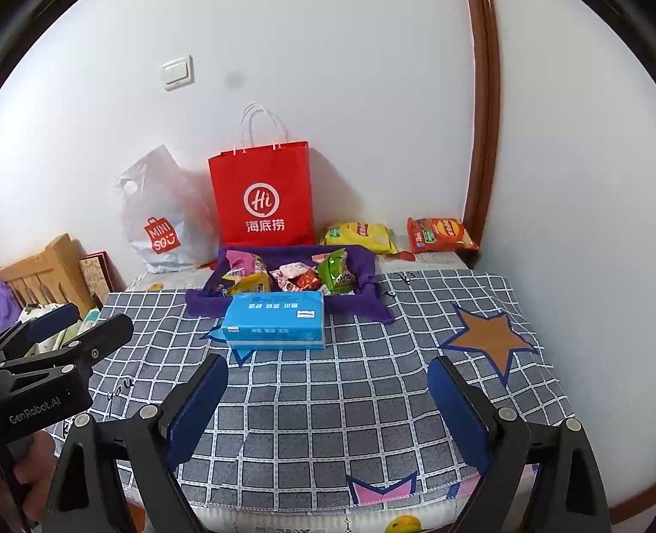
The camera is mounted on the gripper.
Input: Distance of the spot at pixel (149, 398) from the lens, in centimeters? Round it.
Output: 30cm
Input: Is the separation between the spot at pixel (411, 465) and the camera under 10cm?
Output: nope
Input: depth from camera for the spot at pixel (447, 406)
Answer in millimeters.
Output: 87mm
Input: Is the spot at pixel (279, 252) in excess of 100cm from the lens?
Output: nope
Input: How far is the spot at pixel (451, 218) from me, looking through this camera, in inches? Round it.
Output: 28in
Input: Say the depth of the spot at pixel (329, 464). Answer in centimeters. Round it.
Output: 24cm
